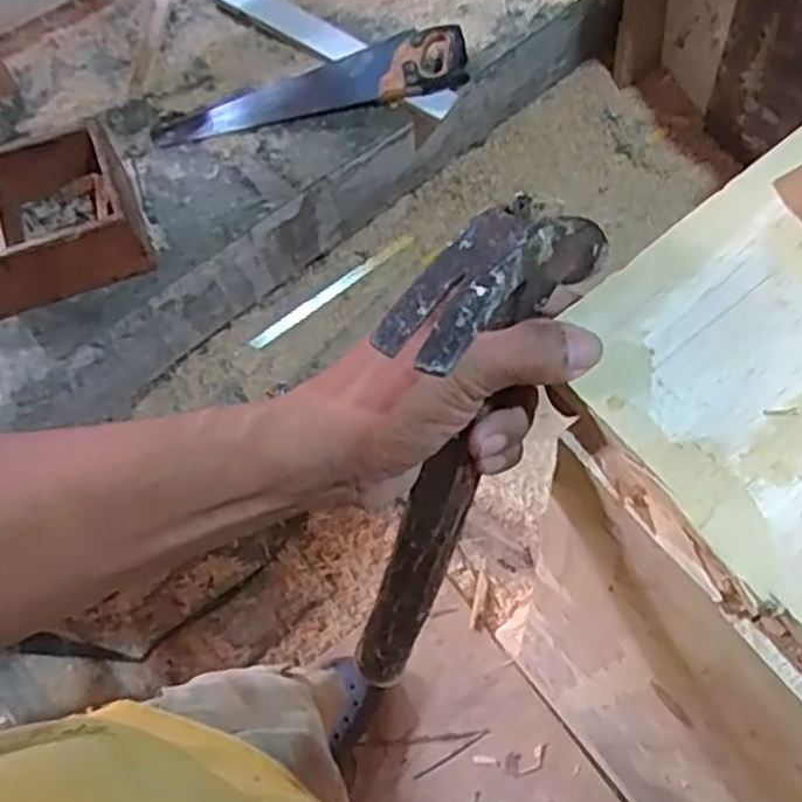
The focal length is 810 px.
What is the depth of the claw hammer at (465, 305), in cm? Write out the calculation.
Opposite edges: (583, 217), (362, 677)
Actual size parallel to the image plane ≈ 22.0 cm
Size in pixels = √((583 - 362)² + (677 - 217)²) = 510 px
Distance = focal length · actual size / size in pixels = 810 · 22.0 / 510 = 34.9 cm
